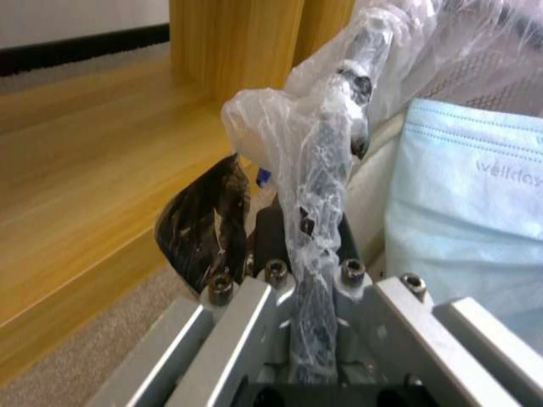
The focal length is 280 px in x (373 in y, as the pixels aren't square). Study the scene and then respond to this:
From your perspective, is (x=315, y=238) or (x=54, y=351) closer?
(x=315, y=238)

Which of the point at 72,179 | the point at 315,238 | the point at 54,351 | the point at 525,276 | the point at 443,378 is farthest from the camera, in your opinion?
the point at 72,179

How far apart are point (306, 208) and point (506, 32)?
133 mm

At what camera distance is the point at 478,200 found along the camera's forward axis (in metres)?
0.145

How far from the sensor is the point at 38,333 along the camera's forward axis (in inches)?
14.19

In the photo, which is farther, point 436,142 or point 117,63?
point 117,63

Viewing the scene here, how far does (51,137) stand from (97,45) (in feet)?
1.484

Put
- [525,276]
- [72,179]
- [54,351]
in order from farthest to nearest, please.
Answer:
[72,179], [54,351], [525,276]

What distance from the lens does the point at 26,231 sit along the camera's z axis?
1.248 feet

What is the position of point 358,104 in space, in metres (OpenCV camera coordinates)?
(0.035, -0.030, 0.108)

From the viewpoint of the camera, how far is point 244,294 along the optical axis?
0.086m

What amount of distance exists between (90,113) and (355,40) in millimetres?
586

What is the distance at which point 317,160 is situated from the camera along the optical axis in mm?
103

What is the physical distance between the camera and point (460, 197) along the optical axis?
149 mm

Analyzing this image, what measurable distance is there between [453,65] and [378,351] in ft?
0.426

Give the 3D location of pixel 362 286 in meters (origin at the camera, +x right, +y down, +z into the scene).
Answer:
(0.032, 0.021, 0.096)

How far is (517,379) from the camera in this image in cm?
6.3

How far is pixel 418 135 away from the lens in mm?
160

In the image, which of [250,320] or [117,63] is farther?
[117,63]

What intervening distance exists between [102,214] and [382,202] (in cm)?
41.6

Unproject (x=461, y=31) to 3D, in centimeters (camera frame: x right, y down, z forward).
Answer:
(9.9, -6.8, 14.2)

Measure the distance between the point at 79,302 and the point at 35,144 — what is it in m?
0.235

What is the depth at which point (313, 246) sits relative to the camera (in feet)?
0.325
